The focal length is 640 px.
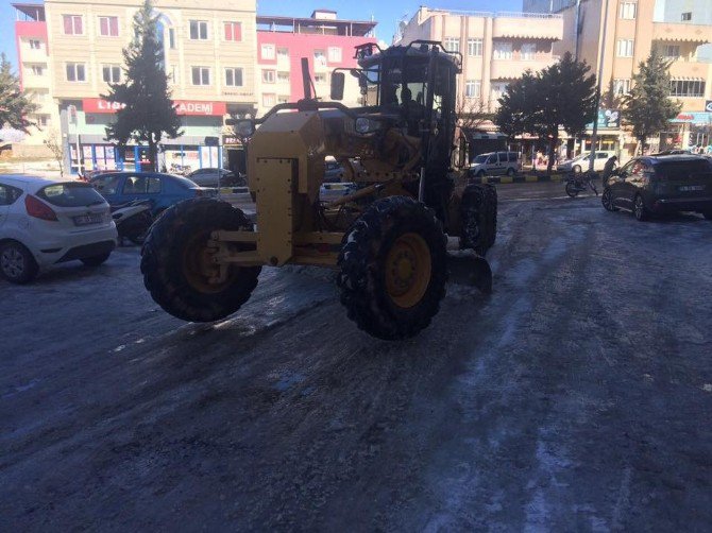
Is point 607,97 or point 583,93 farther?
point 607,97

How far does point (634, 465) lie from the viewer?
12.3 ft

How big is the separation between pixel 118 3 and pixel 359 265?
164 ft

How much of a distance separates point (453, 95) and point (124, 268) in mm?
6000

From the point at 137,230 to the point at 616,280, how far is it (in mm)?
9143

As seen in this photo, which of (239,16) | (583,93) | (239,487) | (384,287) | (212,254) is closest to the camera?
(239,487)

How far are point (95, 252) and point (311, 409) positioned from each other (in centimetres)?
674

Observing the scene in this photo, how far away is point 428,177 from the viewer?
8383 mm

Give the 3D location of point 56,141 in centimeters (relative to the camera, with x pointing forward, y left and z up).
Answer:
(5209, 2432, 1015)

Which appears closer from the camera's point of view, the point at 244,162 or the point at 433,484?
the point at 433,484

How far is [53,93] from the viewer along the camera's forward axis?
4681 centimetres

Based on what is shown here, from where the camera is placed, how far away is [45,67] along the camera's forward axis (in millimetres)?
63594

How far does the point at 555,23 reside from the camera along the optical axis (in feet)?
186

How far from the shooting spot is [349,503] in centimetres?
337

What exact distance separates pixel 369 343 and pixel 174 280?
1988 mm

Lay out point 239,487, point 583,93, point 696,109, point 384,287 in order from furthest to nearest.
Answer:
point 696,109
point 583,93
point 384,287
point 239,487

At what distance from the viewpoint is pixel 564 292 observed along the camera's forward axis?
830 cm

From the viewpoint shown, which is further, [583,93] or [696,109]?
[696,109]

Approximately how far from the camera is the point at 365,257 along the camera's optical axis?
5309 mm

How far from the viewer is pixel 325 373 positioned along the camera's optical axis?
5293mm

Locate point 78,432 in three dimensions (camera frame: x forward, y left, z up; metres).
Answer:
(4.25, 1.84, -1.10)

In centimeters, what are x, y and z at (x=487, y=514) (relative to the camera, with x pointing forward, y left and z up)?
(326, -67, -126)

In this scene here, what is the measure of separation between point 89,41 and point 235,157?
4656cm
